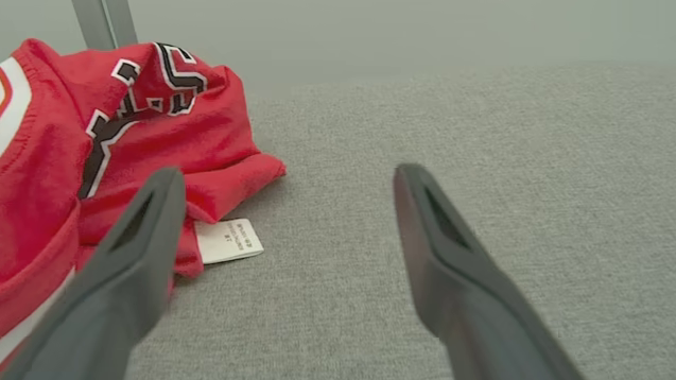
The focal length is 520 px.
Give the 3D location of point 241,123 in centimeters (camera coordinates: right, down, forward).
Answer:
(-5.8, -4.0, 31.3)

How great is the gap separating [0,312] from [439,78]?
360 millimetres

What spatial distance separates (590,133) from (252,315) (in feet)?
0.830

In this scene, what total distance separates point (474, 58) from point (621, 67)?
14.13 inches

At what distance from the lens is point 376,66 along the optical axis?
0.792 metres

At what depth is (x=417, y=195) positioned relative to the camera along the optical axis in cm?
10.1

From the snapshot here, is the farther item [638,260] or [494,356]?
[638,260]

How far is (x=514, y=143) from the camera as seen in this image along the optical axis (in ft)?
1.145

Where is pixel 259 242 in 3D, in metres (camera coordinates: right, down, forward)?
(-0.041, 0.027, 0.272)

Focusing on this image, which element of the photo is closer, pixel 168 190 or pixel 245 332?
pixel 168 190

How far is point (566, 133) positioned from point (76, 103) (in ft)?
0.979

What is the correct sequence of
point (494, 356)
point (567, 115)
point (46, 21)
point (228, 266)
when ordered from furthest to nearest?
point (46, 21) → point (567, 115) → point (228, 266) → point (494, 356)

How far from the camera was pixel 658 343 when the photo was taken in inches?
9.08

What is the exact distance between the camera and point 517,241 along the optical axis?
0.903ft

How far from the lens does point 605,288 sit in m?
0.253

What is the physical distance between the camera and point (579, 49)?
2.701ft

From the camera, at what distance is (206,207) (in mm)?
262

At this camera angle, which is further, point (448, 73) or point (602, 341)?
point (448, 73)

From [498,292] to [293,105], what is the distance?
1.118 ft

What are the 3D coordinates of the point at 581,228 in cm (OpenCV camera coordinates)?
(12.1, 1.9, 28.4)

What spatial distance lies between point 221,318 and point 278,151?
13.9cm

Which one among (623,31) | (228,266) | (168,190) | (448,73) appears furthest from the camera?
(623,31)

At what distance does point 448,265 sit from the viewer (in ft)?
0.284
